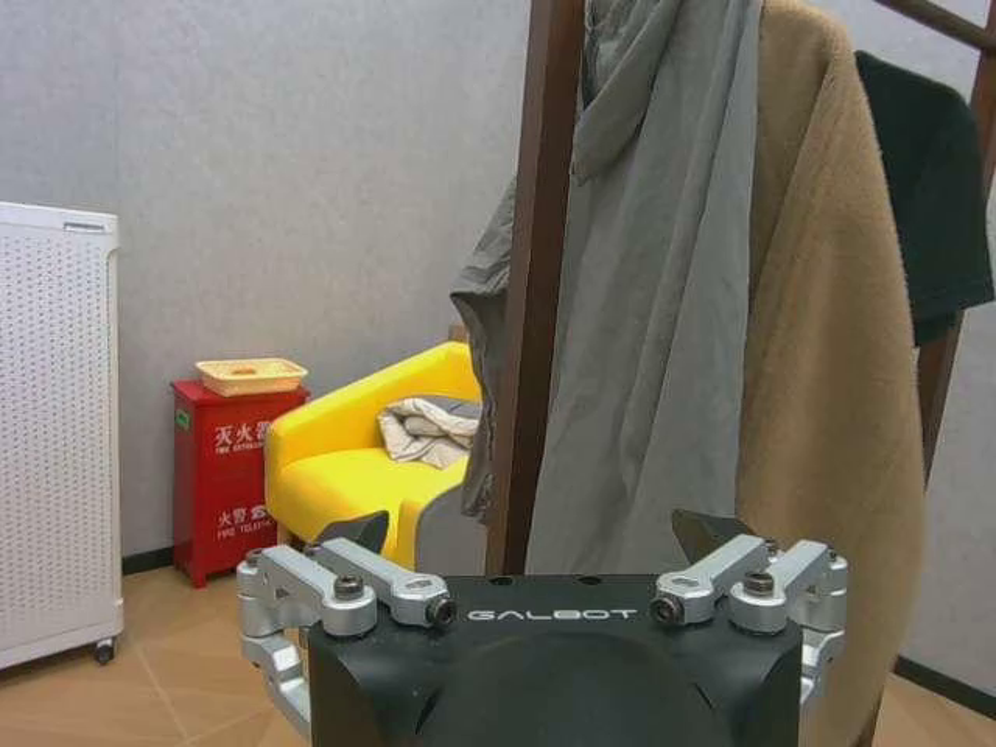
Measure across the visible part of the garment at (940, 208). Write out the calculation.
Actual size ≈ 21.7 cm
Edge pixels: (912, 74), (961, 308)
Size in the image = √((961 - 912)² + (308 - 74)²) = 239 px
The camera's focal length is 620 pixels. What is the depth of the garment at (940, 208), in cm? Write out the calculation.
Distance = focal length · actual size / size in the image = 620 · 21.7 / 239 = 56.3 cm
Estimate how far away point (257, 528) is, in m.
1.937
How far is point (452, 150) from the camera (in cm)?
239.9
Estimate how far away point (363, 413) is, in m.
1.985
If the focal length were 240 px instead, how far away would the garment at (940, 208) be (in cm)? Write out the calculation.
Distance = focal length · actual size / size in the image = 240 · 21.7 / 239 = 21.8 cm
